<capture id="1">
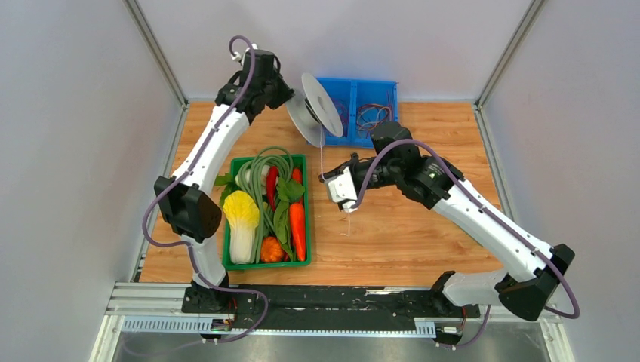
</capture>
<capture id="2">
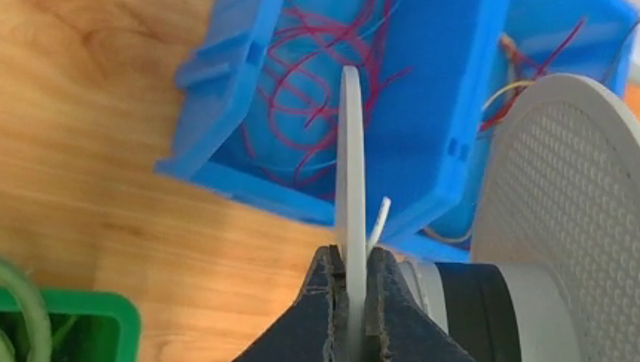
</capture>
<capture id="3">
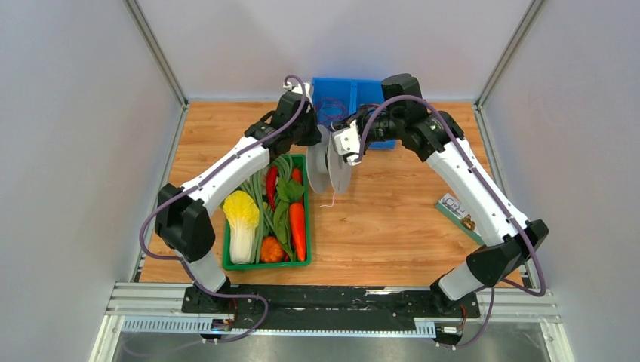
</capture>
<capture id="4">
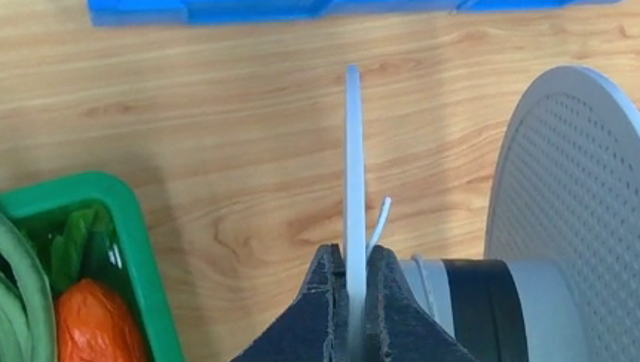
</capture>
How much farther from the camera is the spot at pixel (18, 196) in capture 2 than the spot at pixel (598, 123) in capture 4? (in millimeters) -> 225
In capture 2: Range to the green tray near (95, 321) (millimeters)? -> 358
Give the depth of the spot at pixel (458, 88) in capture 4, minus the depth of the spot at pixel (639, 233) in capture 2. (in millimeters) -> 254
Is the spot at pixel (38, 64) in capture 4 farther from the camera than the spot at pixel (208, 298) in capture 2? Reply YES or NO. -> NO
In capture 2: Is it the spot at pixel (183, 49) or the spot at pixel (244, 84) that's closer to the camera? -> spot at pixel (244, 84)
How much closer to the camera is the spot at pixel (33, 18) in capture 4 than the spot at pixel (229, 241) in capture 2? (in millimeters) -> 115
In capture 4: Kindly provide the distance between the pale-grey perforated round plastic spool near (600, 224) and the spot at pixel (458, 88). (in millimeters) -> 247
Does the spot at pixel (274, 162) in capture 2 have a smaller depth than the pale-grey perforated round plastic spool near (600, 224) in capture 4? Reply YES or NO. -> NO
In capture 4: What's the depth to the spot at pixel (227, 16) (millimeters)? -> 324
